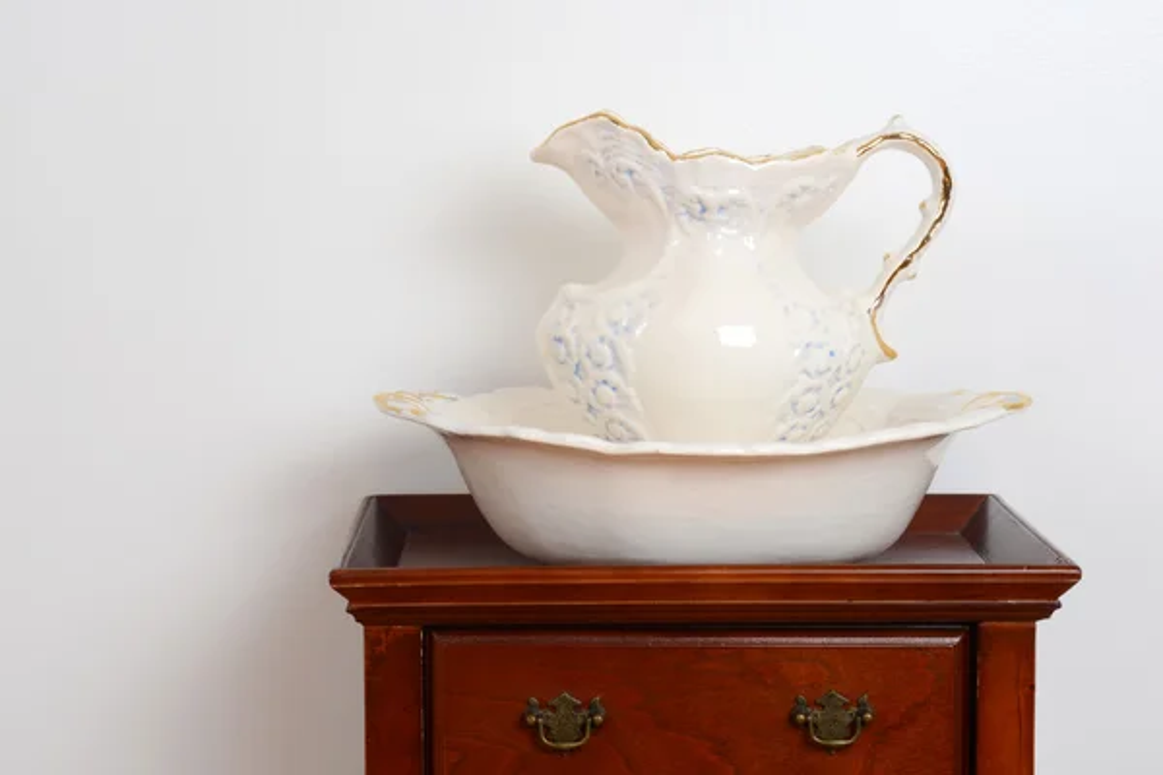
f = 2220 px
Query: How much distance separates the camera from the brass drawer pull seen at (x=565, y=721)? No need to be exact. Say it as you would aloud.
Result: one hundred thirty-seven centimetres
Query: Quick one: pixel (x=142, y=276) nearer the lens than the ceramic pitcher? (Y/N)
Result: N
Query: Does pixel (x=1006, y=632) fall at a range of less than 73 centimetres from the camera? (Y/N)
Result: N
Query: What's the z-distance of the nightstand top from the camera? No need to be exact. Say it as you would aloud.
Result: one hundred thirty-five centimetres
Query: What's the depth of the pitcher handle in this frame? No need to be exact. Say it as you would aloud.
Result: one hundred forty-eight centimetres
